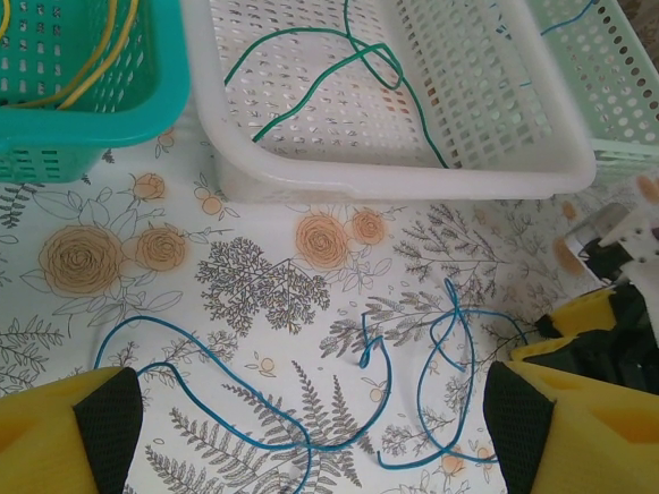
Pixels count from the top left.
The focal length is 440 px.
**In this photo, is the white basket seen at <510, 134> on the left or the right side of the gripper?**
right

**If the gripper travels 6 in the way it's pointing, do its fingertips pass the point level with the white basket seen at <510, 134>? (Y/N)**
N

